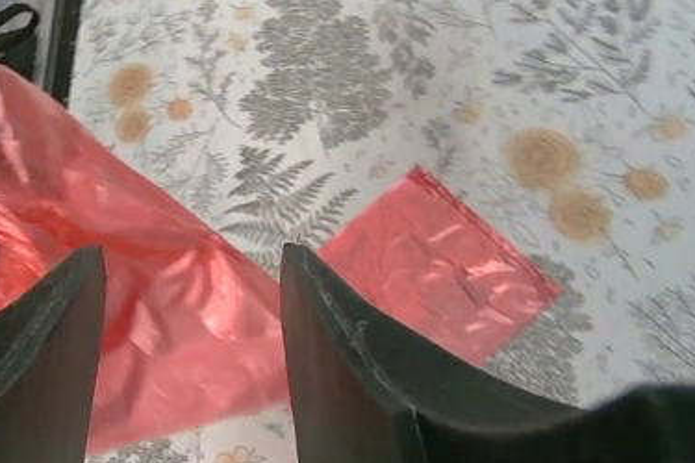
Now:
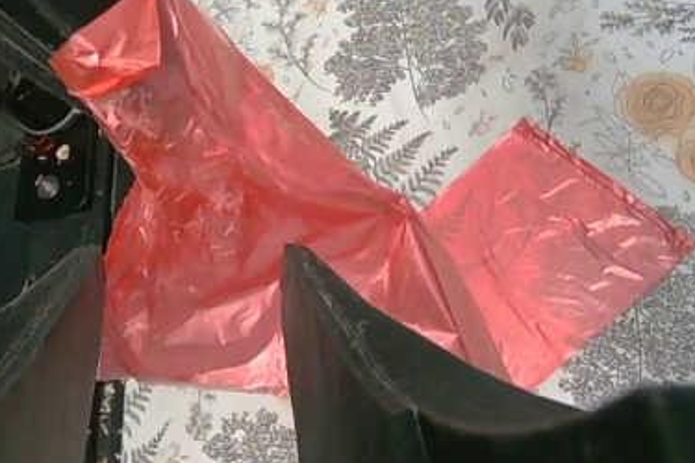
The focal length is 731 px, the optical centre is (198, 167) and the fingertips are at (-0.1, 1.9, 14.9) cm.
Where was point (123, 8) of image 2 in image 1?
out of view
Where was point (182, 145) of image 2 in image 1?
[10, 205]
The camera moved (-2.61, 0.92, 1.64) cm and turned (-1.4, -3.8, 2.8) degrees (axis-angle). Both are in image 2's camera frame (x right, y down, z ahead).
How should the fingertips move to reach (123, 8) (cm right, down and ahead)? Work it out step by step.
Match in image 1: out of view, so can't triangulate
Depth by eye ≈ 13.5 cm
Right of the camera = (x - centre x) * depth / focal length = (123 - 198) * 13.5 / 731 = -1.4 cm
Down from the camera = (y - centre y) * depth / focal length = (8 - 167) * 13.5 / 731 = -2.9 cm
From the fingertips = (right, down, depth) - fingertips = (-1.4, -2.9, 13.5) - (-0.1, 1.9, 14.9) = (-1.3, -4.8, -1.4) cm
Would closing now pinch that exact spot? no
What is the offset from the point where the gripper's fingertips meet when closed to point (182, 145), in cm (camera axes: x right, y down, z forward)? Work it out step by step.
Match in image 1: (10, 205)
Lens distortion: small
Without the rotation = (10, 205) rotated by (1.4, 3.8, -2.8) degrees = (63, 195)
Shift in x = 63 - 182 = -119 px
Pixels from centre = 63 - 198 = -135 px
Depth = (focal length * move right - pixels from centre * move ahead) / shift = (731 * (-2.61) - (-135) * 1.64) / (-119) = (-1907.91 - (-221.4)) / (-119) = -1686.51 / (-119) = 14.2 cm
Right of the camera = (x - centre x) * depth / focal length = (182 - 198) * 14.2 / 731 = -0.3 cm
Down from the camera = (y - centre y) * depth / focal length = (145 - 167) * 14.2 / 731 = -0.4 cm
From the fingertips = (right, down, depth) - fingertips = (-0.3, -0.4, 14.2) - (-0.1, 1.9, 14.9) = (-0.2, -2.3, -0.7) cm
Would closing now pinch that exact spot? no
